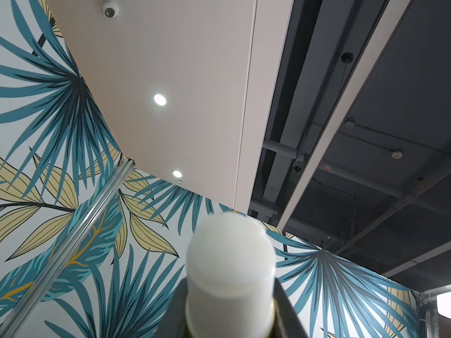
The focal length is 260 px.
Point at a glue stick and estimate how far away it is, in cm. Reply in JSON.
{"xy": [230, 265], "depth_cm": 6.1}
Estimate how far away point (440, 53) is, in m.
2.215
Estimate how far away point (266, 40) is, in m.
1.726
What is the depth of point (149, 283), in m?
0.752
